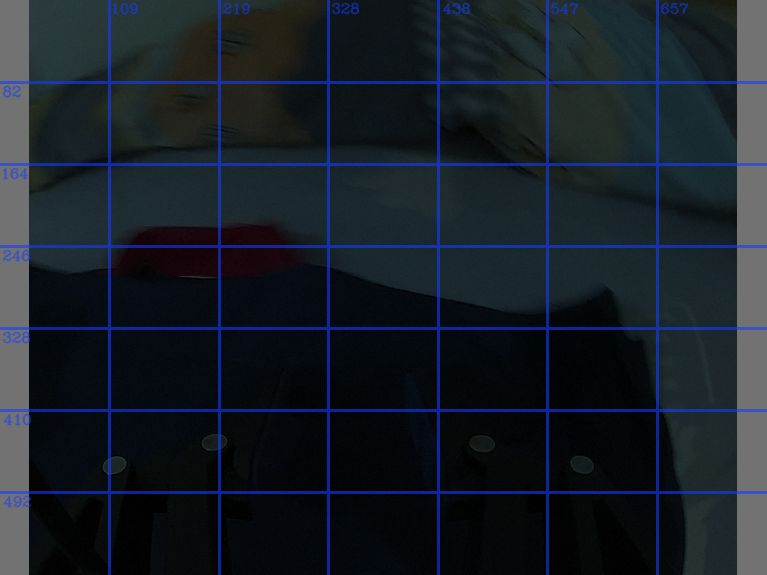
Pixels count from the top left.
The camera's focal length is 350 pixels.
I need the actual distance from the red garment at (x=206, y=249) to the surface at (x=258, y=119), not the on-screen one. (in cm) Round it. approximately 15 cm
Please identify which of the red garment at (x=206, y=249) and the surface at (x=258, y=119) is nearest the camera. the red garment at (x=206, y=249)
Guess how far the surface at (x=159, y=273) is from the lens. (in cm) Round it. approximately 21 cm
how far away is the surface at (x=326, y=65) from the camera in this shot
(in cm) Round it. approximately 25 cm
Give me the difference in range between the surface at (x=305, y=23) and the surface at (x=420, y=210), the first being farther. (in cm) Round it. approximately 4 cm
